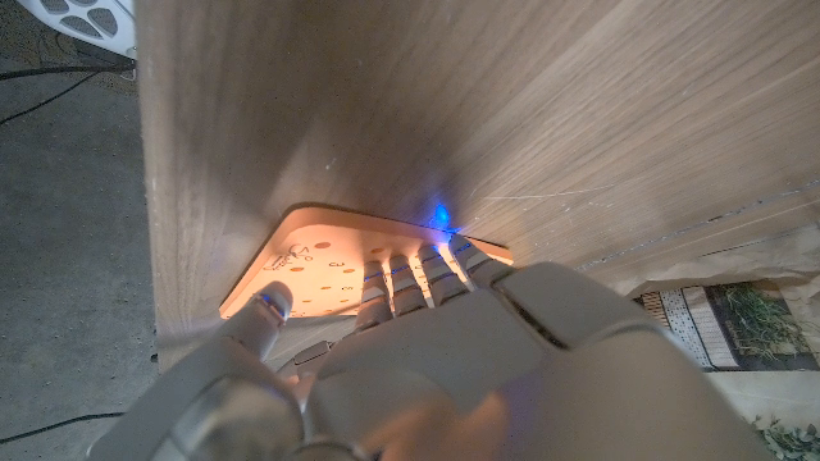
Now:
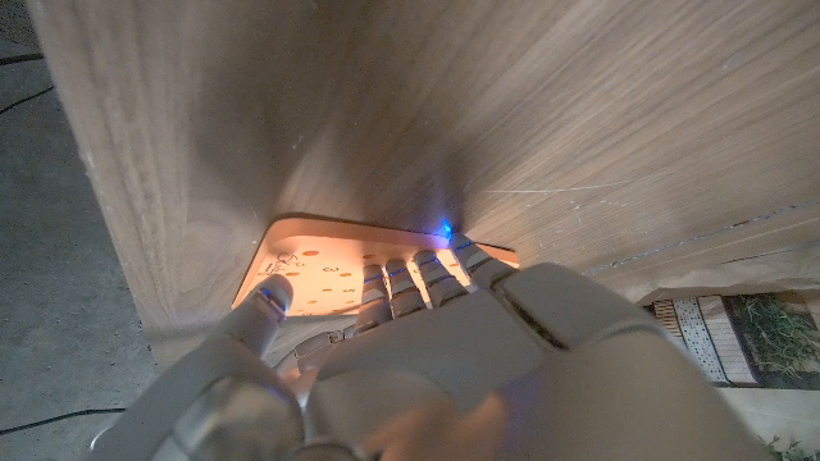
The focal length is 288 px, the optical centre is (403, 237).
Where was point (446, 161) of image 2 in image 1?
[454, 175]
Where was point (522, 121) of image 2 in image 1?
[520, 139]
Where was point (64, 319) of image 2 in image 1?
[63, 334]
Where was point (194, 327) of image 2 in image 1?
[206, 334]
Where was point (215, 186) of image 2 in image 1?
[254, 202]
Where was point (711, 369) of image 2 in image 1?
[697, 355]
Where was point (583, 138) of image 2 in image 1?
[571, 152]
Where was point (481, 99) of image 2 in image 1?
[486, 124]
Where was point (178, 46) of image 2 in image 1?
[248, 95]
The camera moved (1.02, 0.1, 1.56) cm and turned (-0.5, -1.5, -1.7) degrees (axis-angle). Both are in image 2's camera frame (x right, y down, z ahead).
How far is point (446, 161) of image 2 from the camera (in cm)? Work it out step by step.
Match in image 1: (454, 175)
Lens distortion: small
Without the rotation = (454, 175) rotated by (0.5, 1.5, 1.7) degrees = (464, 174)
Disparity in x = 464 - 446 = 18 px
Pixels from centre = 464 - 403 = 61 px
Depth = (focal length × move right - pixels from centre × move ahead) / disparity = (288 × 1.02 - 61 × 1.56) / 18 = (293.76 - 95.16) / 18 = 198.6 / 18 = 11.0 cm
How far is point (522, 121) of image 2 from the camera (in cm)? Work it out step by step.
Match in image 1: (520, 139)
Lens distortion: small, but non-square pixels can throw off triangulation
Estimated depth ≈ 9.7 cm
